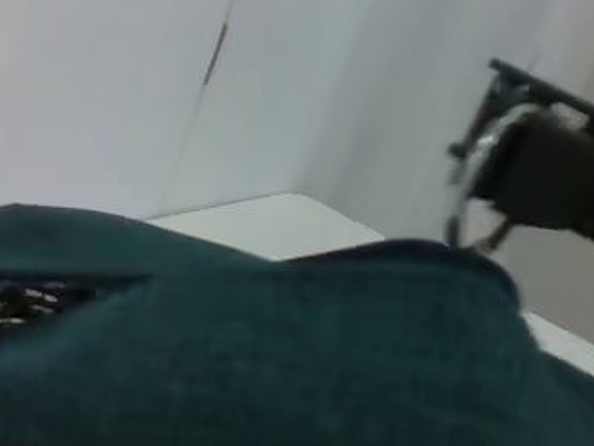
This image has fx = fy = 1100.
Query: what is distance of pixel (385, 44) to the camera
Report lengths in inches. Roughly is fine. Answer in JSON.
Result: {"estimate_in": 39}
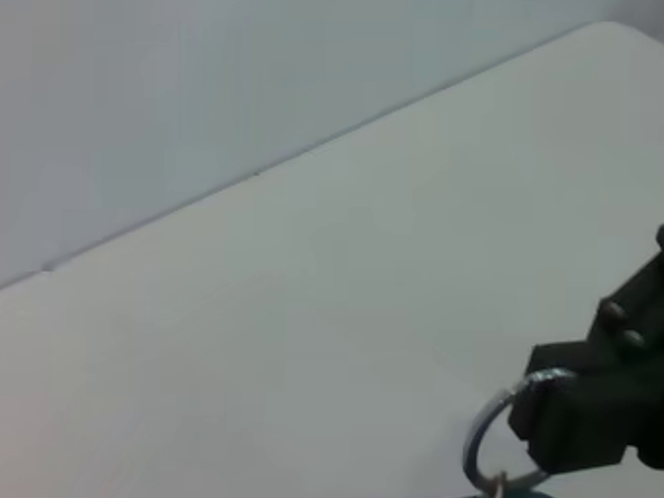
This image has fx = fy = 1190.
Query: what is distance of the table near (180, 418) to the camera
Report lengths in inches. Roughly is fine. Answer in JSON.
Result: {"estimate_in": 19}
